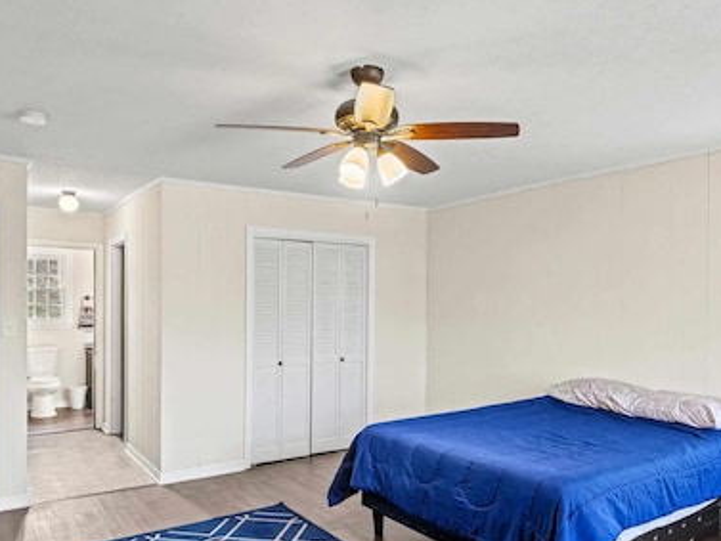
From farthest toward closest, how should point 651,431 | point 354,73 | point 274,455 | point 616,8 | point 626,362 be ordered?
point 274,455
point 626,362
point 651,431
point 354,73
point 616,8

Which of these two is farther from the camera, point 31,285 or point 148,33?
point 31,285

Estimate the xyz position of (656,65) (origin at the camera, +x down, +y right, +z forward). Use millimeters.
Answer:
(-876, 1284, 2714)

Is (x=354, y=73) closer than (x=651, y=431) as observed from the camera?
Yes

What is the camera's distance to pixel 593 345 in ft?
15.5

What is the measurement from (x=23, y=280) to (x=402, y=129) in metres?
3.08

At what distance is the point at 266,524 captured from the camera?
152 inches

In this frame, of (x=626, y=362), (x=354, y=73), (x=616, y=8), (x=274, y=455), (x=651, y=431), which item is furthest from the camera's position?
(x=274, y=455)

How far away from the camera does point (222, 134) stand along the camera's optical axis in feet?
12.6

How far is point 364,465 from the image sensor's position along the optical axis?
3494 millimetres

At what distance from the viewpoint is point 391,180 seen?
3.08 m

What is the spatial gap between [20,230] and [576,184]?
414 centimetres

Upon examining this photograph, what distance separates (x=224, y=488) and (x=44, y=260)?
4.97 metres

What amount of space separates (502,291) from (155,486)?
3.32 m

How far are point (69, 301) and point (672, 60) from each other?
774 centimetres

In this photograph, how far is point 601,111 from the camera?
11.0ft

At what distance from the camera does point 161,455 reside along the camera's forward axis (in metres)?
4.80

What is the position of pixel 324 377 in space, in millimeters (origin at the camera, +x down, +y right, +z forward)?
(1021, -338, 5781)

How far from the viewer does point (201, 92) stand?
10.2ft

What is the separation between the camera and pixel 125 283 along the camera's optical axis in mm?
6259

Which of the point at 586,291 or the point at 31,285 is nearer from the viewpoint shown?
the point at 586,291

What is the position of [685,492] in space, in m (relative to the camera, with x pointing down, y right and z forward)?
(1.07, 1.56, 2.86)

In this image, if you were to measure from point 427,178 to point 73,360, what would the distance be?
5704 millimetres
